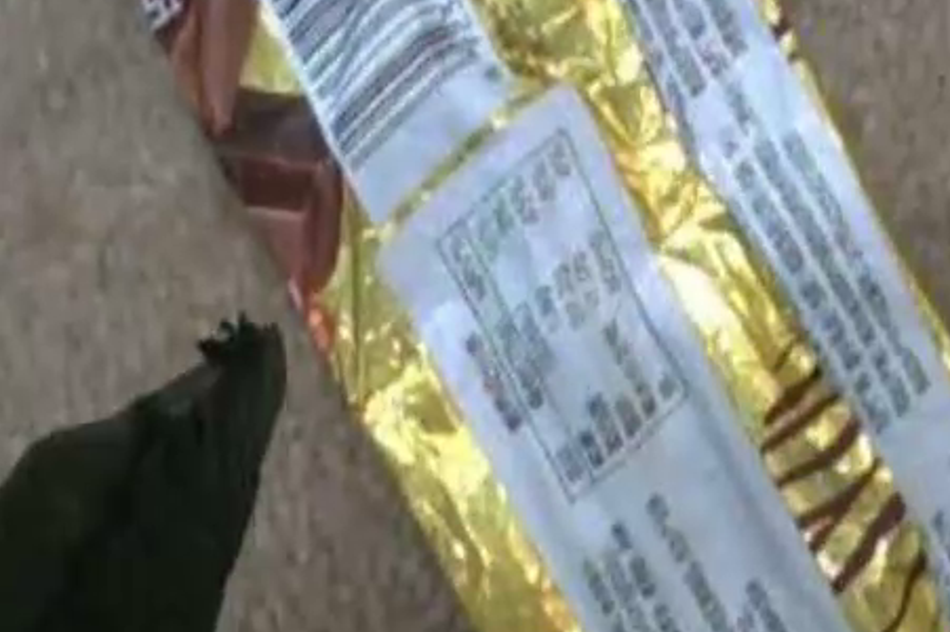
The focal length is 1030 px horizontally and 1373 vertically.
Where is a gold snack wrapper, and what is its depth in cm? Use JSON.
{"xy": [460, 7], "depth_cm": 14.8}
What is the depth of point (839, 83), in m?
0.153
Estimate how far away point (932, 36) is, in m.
0.154
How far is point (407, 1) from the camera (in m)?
0.149
